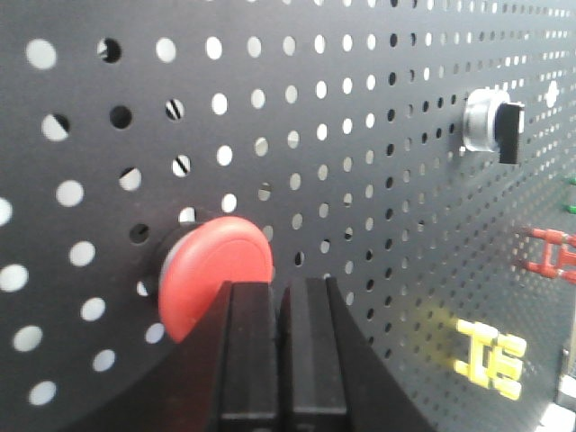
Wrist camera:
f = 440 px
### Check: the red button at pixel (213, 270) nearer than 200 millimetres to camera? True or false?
True

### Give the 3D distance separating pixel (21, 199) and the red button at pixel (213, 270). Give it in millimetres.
They're about 51 millimetres apart.

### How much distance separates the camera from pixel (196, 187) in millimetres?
Maybe 140 millimetres.

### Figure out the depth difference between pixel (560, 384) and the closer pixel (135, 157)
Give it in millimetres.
512 millimetres.

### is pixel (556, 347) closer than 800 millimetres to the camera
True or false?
True

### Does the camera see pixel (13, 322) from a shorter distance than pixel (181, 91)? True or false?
True

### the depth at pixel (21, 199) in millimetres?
107 millimetres, roughly.

